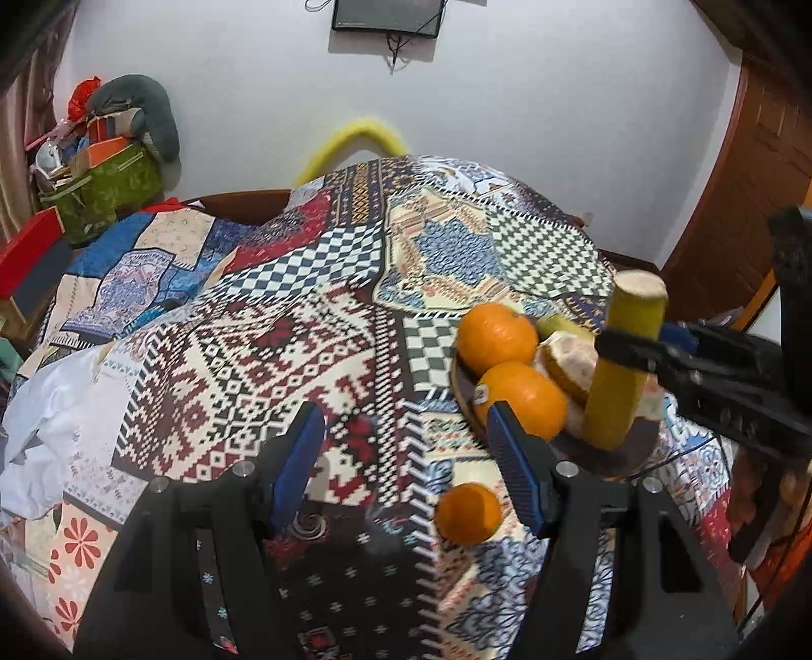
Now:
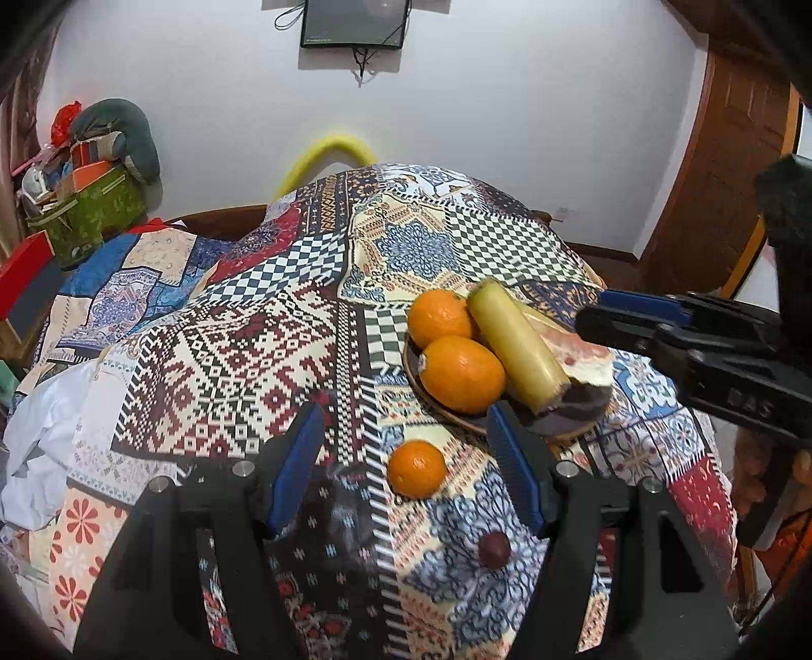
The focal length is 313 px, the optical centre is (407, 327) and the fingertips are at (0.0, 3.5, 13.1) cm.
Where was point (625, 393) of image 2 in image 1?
[666, 425]
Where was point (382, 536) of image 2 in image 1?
[427, 584]
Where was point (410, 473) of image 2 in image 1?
[460, 516]
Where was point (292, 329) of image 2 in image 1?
[325, 339]
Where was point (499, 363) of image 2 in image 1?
[561, 395]
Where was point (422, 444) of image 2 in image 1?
[474, 486]
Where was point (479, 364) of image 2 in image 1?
[541, 394]
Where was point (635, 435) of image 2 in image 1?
[674, 470]
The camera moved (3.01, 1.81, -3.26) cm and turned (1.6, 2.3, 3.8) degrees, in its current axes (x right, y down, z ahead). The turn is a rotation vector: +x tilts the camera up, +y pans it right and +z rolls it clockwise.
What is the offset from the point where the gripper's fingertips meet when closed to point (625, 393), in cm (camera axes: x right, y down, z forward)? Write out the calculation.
In image 1: (666, 425)
Lens distortion: too large to triangulate
Depth ≈ 26.0 cm
Right of the camera ≈ 22.5 cm
Down from the camera ≈ 6.8 cm
Offset = (right, down, depth) − fingertips = (22.5, 6.8, 26.0) − (0.0, 3.5, 13.1) = (22.5, 3.3, 12.9) cm
Would the fingertips close on that exact spot? no
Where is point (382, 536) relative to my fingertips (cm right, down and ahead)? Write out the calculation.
In image 1: (427, 584)
Lens distortion: too large to triangulate
Depth ≈ 15.8 cm
Right of the camera ≈ -1.5 cm
Down from the camera ≈ 12.6 cm
Offset = (right, down, depth) − fingertips = (-1.5, 12.6, 15.8) − (0.0, 3.5, 13.1) = (-1.5, 9.1, 2.7) cm
Would the fingertips close on that exact spot? no
